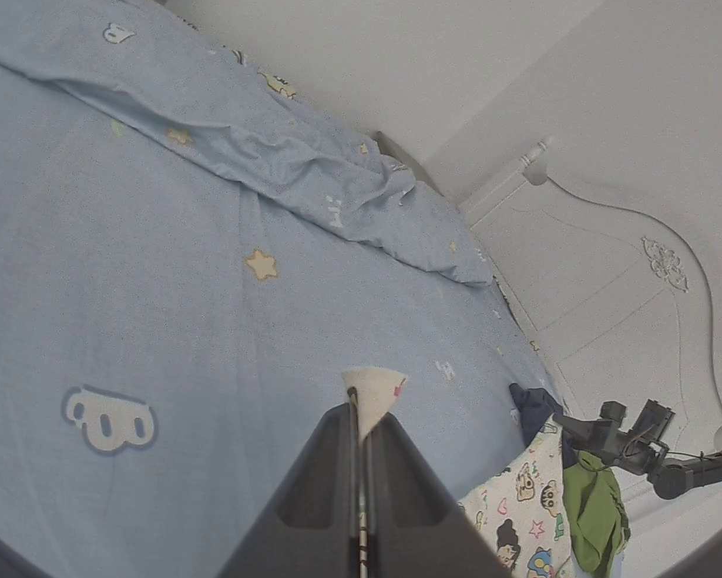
Prompt: Judge whether pixel (195, 436) lies more than 26cm away from the camera.
Response: No.

Prompt: How far off is pixel (398, 188) from pixel (402, 149)?
Response: 108.5cm.

Prompt: Tell me the distance from the viewpoint to pixel (398, 188).
Response: 62.0cm.

Prompt: How much distance separates the camera from pixel (304, 183)?
Response: 39.9cm.

Prompt: Depth of pixel (143, 150) from the viewer?
Response: 25.1cm.

